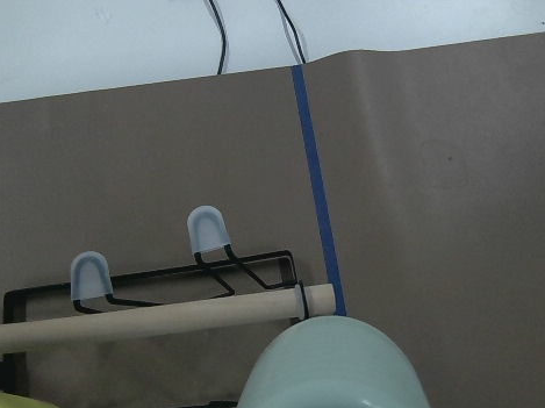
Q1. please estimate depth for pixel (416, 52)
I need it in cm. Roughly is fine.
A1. 50 cm.

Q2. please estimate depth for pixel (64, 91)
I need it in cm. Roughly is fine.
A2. 62 cm.

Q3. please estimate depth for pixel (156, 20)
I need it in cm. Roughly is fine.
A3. 65 cm.

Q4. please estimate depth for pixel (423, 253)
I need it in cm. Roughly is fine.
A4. 44 cm.

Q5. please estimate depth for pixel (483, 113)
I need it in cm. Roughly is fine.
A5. 48 cm.

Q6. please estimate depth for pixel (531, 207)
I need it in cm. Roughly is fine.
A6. 45 cm.

